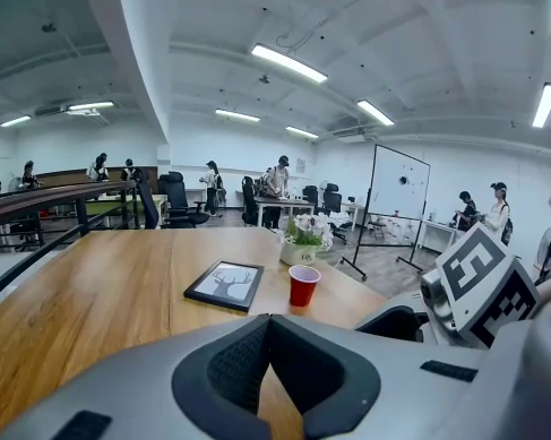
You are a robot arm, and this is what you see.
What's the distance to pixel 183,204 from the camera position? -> About 8.4 feet.
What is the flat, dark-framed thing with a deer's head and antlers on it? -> It looks like a framed picture lying on the table.
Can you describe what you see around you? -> I'm at a wooden table in a large, white-walled room lit by long ceiling lights, with a few small items on the table in front of my gripper. Several people are standing around in the background among desks, black office chairs and a whiteboard on a wheeled stand. A white object with black square marker patterns is on the right.
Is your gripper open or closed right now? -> My gripper's fingers look closed, with their tips meeting.
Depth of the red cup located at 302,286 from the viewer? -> About 1.1 feet.
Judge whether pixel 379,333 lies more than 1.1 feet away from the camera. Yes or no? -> No.
